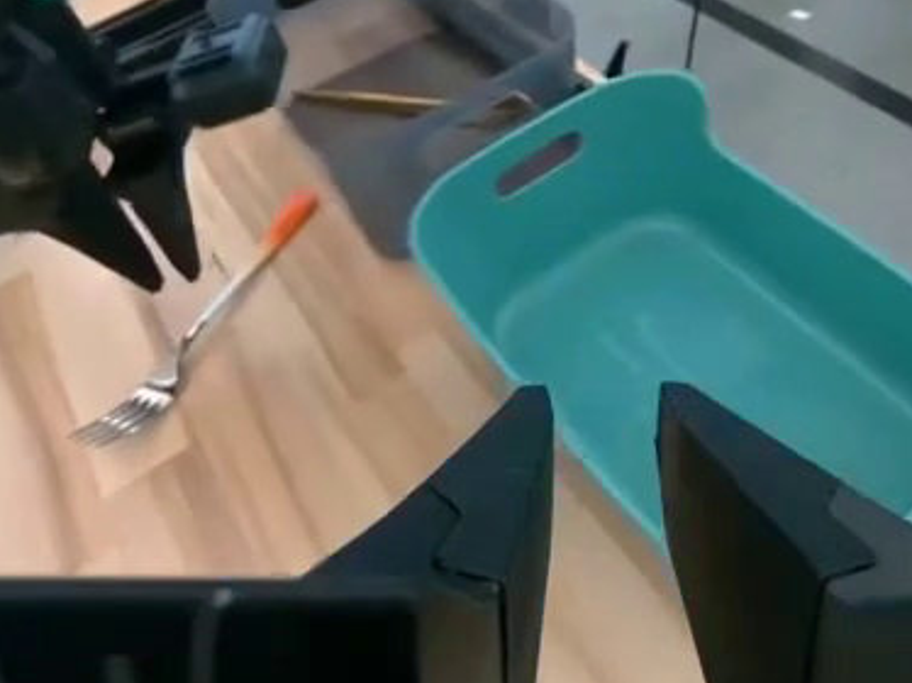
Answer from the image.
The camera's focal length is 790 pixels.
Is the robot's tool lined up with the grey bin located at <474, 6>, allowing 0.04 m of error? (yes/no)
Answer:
No.
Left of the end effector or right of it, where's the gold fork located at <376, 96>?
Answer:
Left for the gold fork located at <376, 96>.
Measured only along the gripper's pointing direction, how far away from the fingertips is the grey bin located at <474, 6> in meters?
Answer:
Estimated 0.420 m.
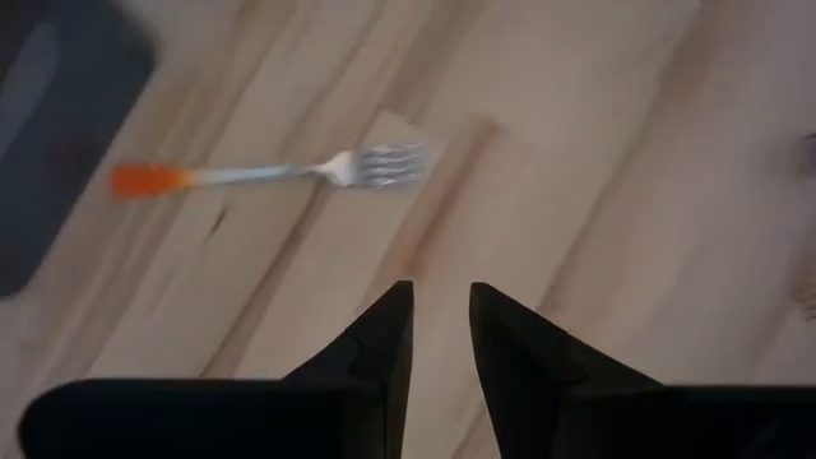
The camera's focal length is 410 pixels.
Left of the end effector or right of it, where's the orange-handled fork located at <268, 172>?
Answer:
Left for the orange-handled fork located at <268, 172>.
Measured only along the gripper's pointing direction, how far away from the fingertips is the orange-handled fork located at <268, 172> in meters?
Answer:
Estimated 0.130 m.
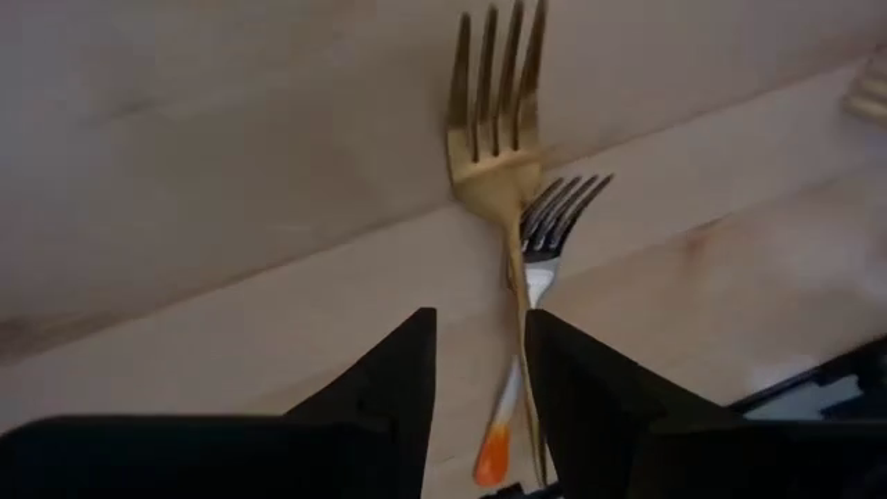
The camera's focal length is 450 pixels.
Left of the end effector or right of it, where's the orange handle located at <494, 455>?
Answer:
Right for the orange handle located at <494, 455>.
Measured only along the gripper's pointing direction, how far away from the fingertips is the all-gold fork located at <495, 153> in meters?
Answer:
Estimated 0.031 m.
